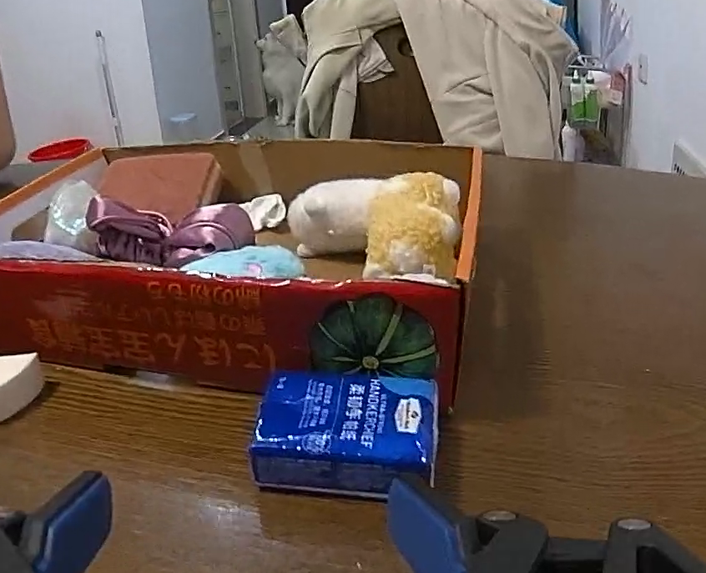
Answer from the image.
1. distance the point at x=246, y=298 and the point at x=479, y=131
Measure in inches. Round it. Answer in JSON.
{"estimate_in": 36}
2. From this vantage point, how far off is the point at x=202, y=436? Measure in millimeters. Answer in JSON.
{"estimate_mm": 277}
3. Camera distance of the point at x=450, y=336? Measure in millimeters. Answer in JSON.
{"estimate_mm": 262}
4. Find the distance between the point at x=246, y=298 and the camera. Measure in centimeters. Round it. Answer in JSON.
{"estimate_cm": 27}
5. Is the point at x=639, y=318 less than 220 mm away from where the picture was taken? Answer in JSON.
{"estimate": false}
